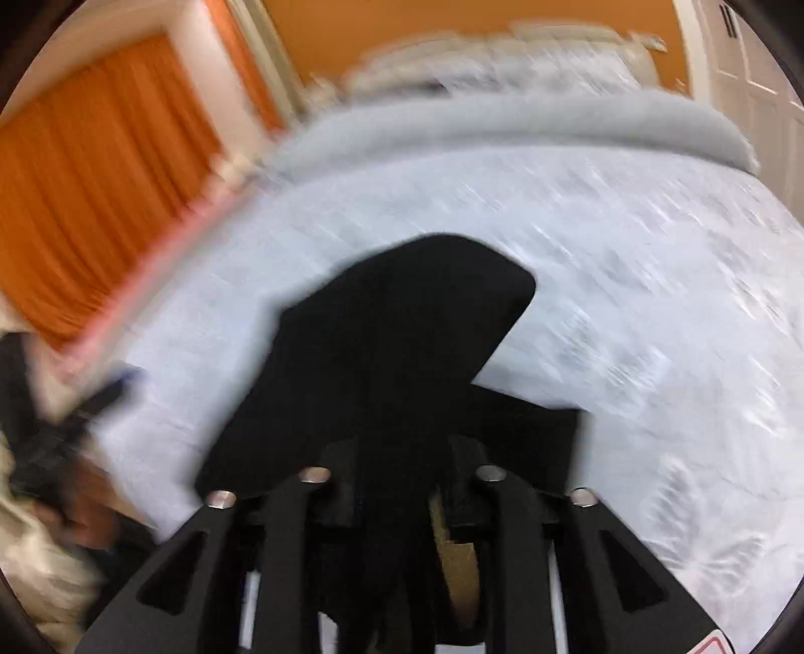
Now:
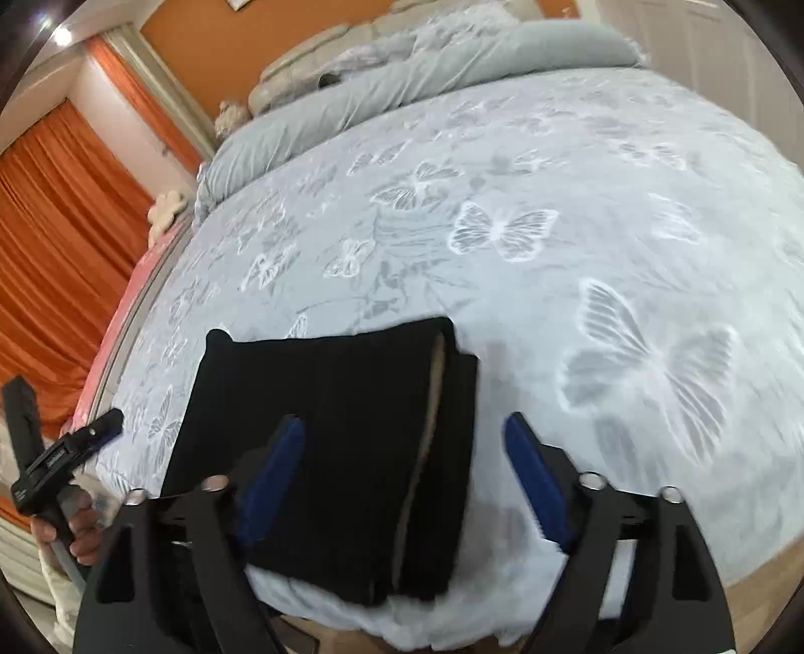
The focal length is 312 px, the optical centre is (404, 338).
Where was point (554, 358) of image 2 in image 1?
hidden
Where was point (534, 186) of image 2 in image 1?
[649, 313]
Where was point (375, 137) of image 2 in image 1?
[479, 172]
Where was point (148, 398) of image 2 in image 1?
[163, 376]
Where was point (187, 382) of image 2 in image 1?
[209, 385]
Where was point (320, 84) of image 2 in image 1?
[429, 93]
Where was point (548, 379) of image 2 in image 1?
hidden
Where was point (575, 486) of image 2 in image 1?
on the gripper
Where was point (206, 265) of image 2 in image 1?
[265, 253]
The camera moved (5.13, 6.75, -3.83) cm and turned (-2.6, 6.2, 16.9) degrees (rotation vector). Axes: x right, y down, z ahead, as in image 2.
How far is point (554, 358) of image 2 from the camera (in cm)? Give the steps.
In image 1: hidden, so can't triangulate
Depth ≈ 19.3 cm
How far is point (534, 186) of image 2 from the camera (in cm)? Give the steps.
In image 1: (649, 313)
Lens distortion: too large to triangulate
Depth ≈ 29.6 cm
